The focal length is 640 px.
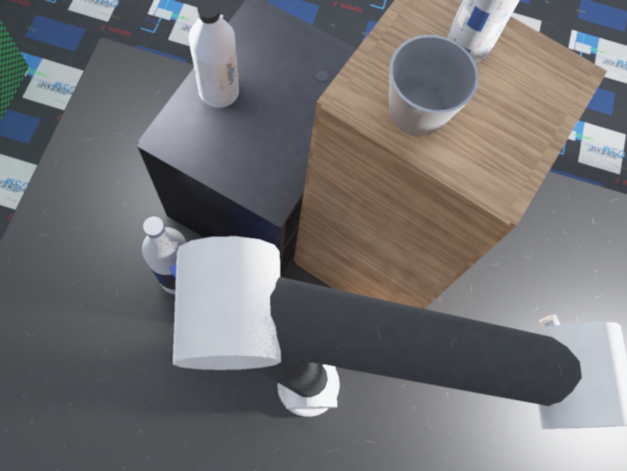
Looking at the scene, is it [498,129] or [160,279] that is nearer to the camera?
[498,129]

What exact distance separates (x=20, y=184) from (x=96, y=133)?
91.2 cm

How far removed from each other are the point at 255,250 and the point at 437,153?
0.280m

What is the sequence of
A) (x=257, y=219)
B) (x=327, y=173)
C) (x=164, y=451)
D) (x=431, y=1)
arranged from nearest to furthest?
1. (x=431, y=1)
2. (x=327, y=173)
3. (x=257, y=219)
4. (x=164, y=451)

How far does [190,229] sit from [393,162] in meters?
0.687

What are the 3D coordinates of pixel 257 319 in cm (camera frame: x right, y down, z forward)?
(-4.4, 6.6, 50.1)

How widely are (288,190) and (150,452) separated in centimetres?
55.8

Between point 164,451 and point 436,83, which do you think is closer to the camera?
point 436,83

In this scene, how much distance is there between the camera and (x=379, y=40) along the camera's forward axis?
74.4 cm

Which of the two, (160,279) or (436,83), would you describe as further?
(160,279)

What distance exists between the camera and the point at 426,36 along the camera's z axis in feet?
2.161

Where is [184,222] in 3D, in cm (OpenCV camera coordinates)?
(-25.9, -2.6, 128.1)

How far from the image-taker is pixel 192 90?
1.052 meters

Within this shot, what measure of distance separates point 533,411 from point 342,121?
81.2cm

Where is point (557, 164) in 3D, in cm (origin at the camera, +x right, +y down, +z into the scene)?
(87.5, -25.4, 228.4)

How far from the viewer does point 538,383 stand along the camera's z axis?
1.917 feet

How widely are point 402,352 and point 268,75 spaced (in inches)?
25.91

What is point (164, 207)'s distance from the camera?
126.1 centimetres

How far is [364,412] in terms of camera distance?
121.6 centimetres

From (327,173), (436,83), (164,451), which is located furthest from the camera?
(164,451)

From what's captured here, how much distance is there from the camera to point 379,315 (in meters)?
0.548

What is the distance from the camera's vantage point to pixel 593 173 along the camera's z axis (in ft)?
7.491

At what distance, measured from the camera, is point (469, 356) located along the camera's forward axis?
0.563 metres
